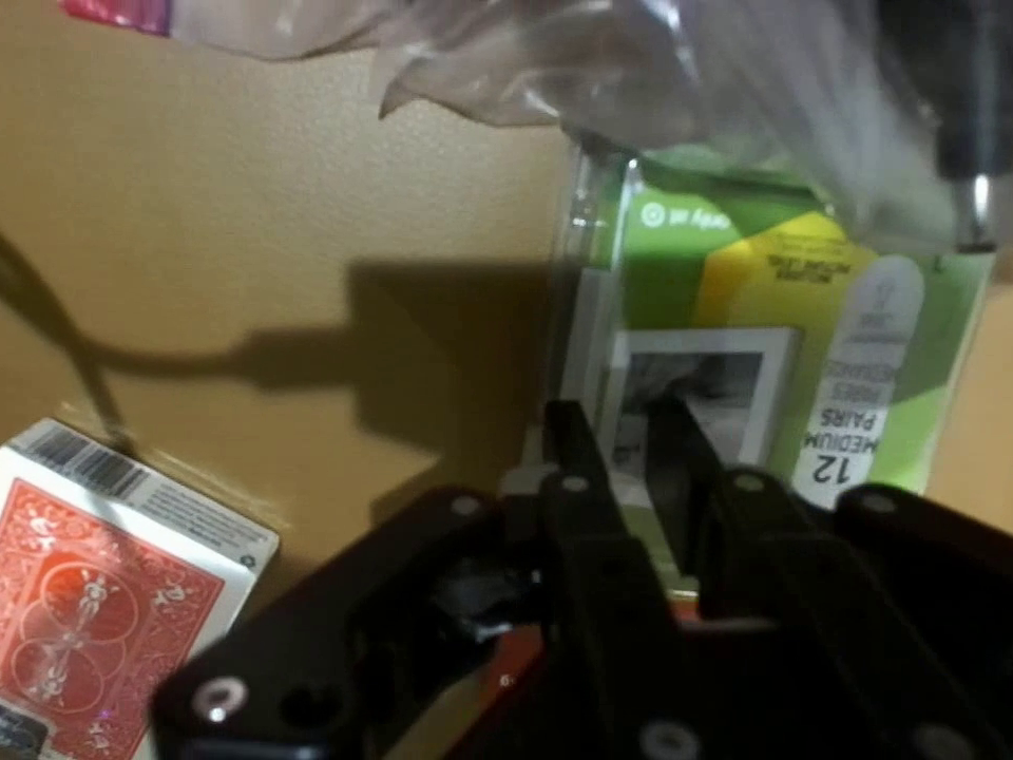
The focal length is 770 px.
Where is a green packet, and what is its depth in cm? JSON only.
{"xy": [748, 315], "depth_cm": 16.5}
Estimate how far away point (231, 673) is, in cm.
8.6
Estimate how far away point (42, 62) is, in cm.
17.6
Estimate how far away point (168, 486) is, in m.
0.199
